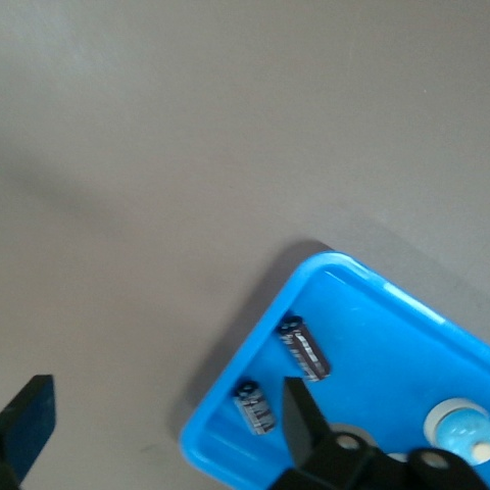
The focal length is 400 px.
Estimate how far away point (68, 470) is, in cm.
43.9
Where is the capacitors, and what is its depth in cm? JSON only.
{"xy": [255, 404], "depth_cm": 38.8}
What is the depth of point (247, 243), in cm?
38.8
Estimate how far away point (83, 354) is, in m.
0.412
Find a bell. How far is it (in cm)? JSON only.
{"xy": [466, 429], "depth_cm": 39.0}
